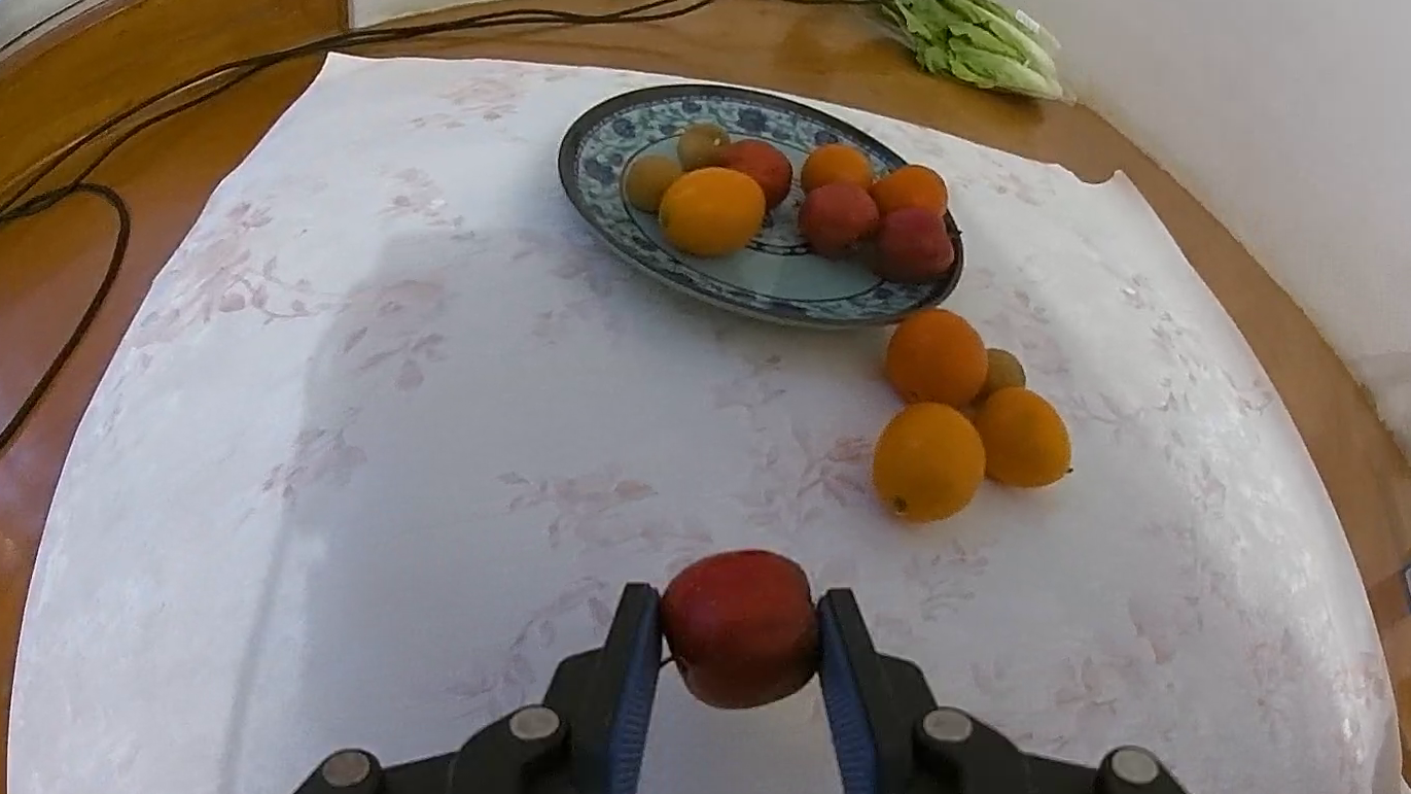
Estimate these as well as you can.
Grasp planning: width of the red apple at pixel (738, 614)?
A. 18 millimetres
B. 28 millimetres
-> B
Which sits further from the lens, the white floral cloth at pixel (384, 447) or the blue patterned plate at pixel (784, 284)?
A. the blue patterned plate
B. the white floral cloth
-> A
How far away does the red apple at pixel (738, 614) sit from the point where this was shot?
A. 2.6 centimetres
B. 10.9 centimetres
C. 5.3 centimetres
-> B
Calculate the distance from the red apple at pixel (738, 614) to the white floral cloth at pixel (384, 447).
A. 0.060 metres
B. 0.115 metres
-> B
